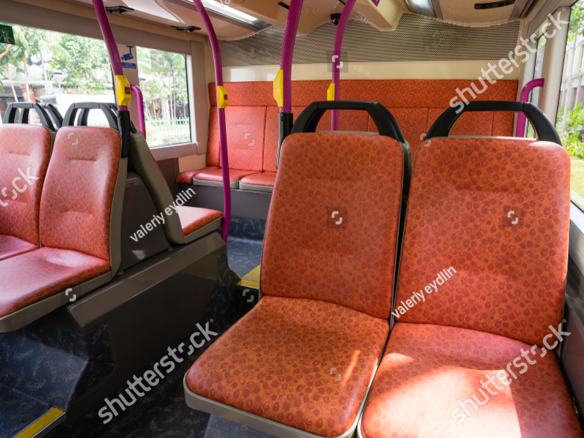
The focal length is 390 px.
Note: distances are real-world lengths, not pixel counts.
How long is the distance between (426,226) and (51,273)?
68.4 inches

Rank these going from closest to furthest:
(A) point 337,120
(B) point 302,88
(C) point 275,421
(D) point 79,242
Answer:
(C) point 275,421
(D) point 79,242
(A) point 337,120
(B) point 302,88

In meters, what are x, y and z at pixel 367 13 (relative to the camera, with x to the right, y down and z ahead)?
(0.73, -1.94, 3.71)

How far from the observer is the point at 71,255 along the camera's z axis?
220 centimetres

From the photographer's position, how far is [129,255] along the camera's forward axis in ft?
7.29

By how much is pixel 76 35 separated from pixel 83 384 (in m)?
3.24

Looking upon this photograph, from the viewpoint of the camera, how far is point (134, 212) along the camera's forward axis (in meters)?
2.25

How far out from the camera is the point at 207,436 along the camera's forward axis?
152 cm

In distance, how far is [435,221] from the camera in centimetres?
139

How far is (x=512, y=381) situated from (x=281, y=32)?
4.94 metres

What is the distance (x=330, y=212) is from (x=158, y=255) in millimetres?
1282

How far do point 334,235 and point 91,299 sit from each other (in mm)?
1234

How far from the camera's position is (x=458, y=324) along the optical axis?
133cm

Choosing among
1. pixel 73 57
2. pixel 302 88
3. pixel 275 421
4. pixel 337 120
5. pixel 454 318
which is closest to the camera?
pixel 275 421

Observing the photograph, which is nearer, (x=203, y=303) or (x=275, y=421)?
(x=275, y=421)

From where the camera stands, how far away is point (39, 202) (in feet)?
8.21

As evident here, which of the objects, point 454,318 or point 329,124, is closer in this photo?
point 454,318

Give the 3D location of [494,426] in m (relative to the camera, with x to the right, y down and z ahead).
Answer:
(0.51, 0.52, 0.89)

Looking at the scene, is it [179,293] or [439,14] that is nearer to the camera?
[179,293]

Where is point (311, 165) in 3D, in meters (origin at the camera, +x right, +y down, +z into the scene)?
(0.09, -0.22, 1.61)

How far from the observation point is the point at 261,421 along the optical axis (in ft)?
3.43

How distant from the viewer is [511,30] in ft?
12.7

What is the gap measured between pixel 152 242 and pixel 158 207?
0.21 metres
